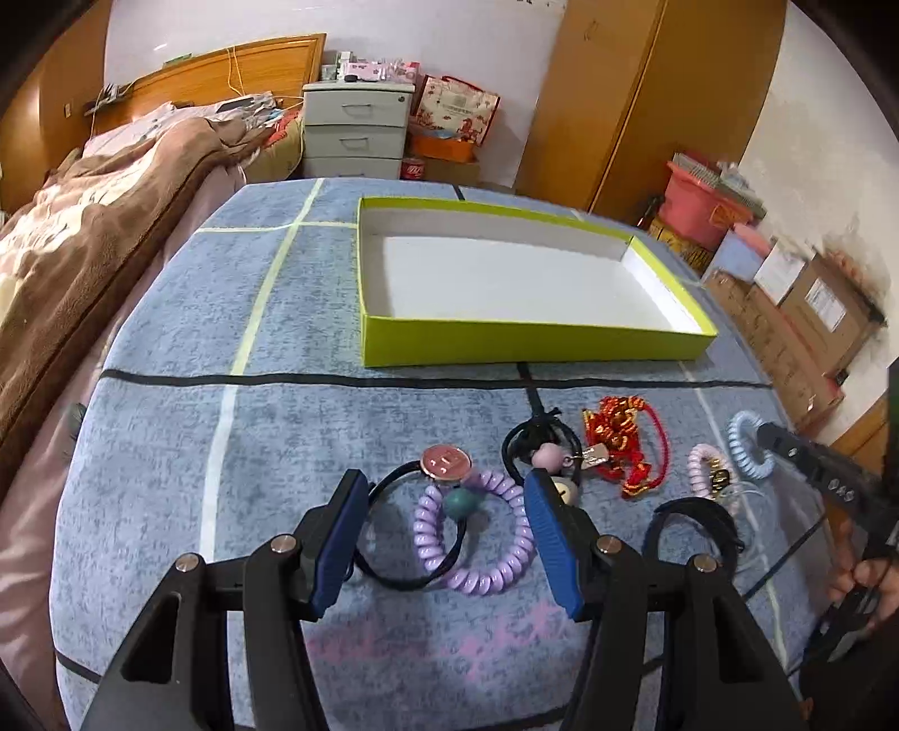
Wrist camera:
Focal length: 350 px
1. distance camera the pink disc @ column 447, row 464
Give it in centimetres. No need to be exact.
13 centimetres
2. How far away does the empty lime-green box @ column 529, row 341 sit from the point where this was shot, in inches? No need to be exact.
7 inches
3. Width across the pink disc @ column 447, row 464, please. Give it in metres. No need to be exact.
0.02 metres
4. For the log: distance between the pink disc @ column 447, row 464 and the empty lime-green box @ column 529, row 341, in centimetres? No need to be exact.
8 centimetres
